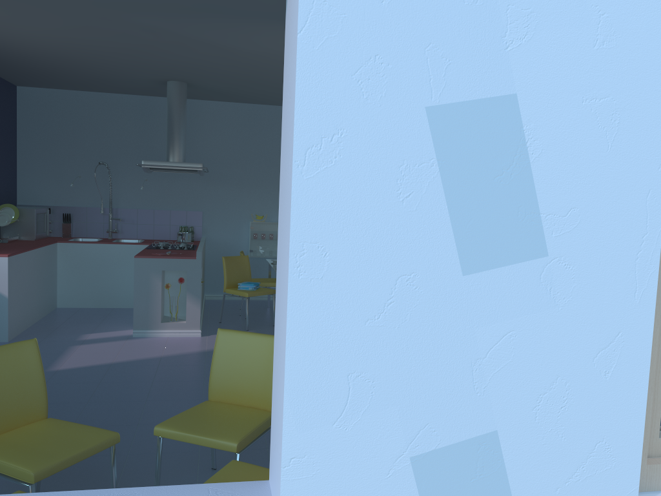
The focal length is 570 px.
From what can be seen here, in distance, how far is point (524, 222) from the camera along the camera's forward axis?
1.10 metres

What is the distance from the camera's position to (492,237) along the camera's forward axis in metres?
1.09

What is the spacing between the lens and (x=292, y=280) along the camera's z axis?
102 centimetres

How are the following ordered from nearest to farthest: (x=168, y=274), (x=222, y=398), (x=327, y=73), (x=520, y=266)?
1. (x=327, y=73)
2. (x=520, y=266)
3. (x=222, y=398)
4. (x=168, y=274)

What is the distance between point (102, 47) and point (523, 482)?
4718 mm

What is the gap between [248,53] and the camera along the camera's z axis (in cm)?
469

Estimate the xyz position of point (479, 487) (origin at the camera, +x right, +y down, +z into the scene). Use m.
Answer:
(0.30, 0.47, 1.13)

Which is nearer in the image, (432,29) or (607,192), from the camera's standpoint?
(432,29)

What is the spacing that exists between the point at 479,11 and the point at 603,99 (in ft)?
0.99

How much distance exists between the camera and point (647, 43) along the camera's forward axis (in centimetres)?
112

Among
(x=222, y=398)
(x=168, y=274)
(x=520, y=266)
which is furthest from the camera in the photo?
(x=168, y=274)

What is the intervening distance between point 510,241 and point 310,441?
531mm

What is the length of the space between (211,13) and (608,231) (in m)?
3.24

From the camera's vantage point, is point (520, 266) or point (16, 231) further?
point (16, 231)

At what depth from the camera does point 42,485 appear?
2564 millimetres

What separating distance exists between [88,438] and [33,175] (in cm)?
553

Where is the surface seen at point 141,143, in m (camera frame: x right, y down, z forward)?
(-2.32, -1.28, 7.00)

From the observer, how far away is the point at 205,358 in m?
4.69

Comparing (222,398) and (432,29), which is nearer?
(432,29)

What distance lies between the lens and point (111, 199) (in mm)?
6865

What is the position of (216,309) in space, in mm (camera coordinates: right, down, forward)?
(-1334, 722, 6702)

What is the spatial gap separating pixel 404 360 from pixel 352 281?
183mm

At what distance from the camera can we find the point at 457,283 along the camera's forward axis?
3.55ft
